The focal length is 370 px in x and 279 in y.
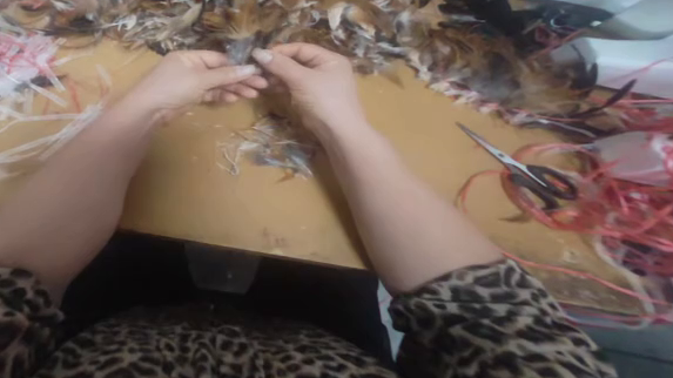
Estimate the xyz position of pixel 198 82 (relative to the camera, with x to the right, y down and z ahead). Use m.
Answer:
(-0.107, -0.113, 0.281)

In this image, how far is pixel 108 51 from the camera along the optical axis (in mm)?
335

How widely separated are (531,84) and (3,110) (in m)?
0.567

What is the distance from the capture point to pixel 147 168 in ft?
1.086

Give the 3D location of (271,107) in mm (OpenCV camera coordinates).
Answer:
(-63, -113, 397)

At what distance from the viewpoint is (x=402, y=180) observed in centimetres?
32.9

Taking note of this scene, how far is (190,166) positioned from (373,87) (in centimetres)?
26.6

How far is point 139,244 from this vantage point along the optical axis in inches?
23.18

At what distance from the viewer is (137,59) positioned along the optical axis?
0.346 meters

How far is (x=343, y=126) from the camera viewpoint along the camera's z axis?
31.6cm

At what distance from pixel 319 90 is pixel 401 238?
0.524ft

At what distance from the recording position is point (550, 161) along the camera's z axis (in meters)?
0.517

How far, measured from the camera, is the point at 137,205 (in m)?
0.324

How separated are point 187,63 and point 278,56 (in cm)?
8.0

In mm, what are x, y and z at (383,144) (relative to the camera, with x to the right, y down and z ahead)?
(38, -47, 328)

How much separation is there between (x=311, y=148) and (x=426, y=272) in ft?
0.537

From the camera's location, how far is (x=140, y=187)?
0.327m

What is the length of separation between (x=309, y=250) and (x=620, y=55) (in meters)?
0.482
